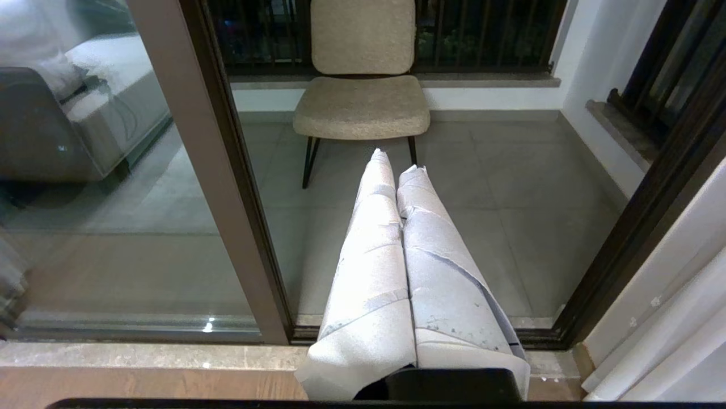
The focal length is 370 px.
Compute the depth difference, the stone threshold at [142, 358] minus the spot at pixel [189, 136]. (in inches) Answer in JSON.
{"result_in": 20.2}

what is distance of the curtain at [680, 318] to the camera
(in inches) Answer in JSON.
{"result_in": 27.1}

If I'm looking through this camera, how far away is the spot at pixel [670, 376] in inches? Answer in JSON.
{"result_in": 28.8}

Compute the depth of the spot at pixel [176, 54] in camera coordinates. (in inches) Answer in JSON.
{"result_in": 21.4}

